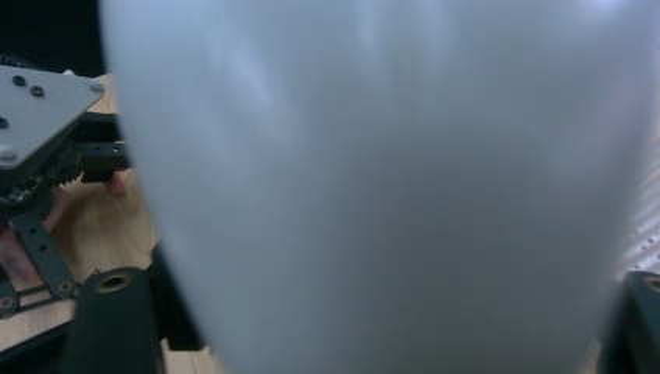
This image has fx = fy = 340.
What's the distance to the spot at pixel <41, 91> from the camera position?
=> 14.9 centimetres.
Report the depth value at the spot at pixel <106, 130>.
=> 21.5 centimetres.
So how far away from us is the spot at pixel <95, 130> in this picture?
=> 21.1 centimetres.
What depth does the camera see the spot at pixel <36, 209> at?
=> 17.9 centimetres.
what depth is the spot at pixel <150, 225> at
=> 25.2 centimetres.
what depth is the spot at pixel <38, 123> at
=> 14.5 centimetres.
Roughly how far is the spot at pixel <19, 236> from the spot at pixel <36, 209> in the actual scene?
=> 1.6 centimetres.
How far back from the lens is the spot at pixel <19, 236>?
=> 17.0 centimetres.
